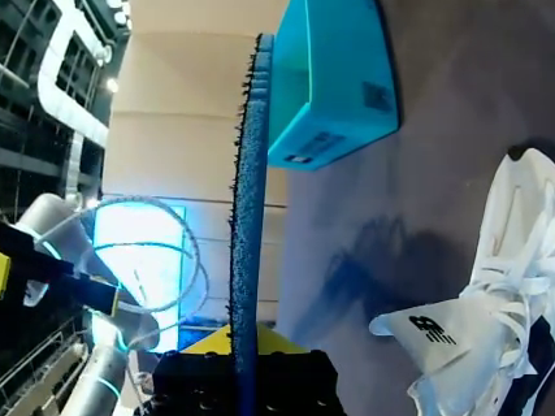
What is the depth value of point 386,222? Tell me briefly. Point 386,222 has a depth from the camera of 38.4 centimetres.
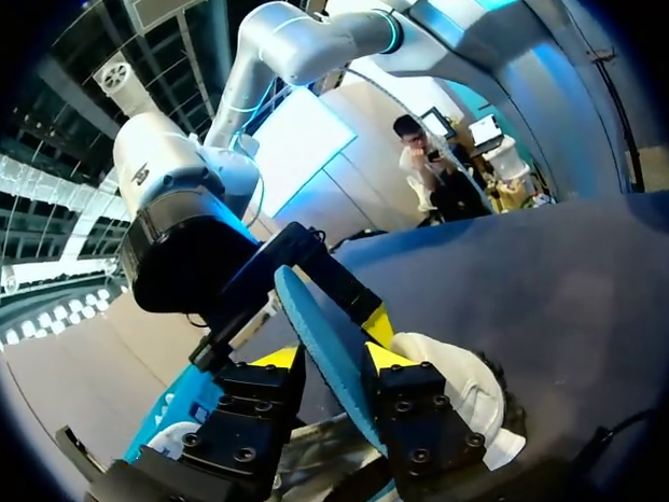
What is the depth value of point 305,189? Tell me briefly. Point 305,189 has a depth from the camera of 203.6 centimetres.
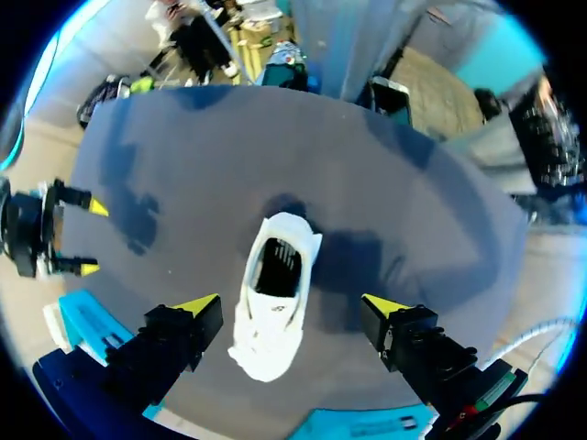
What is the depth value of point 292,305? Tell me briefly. Point 292,305 has a depth from the camera of 20.1 centimetres.
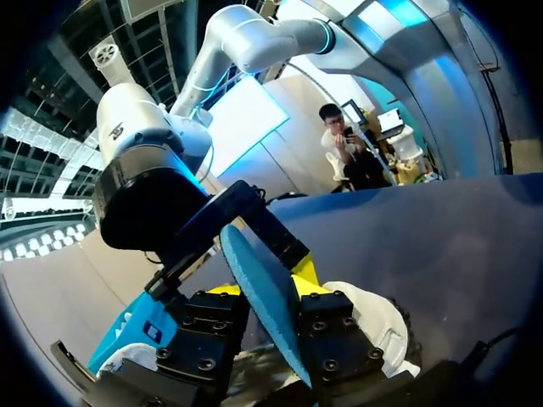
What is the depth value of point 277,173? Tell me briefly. Point 277,173 has a depth from the camera of 206.9 centimetres.
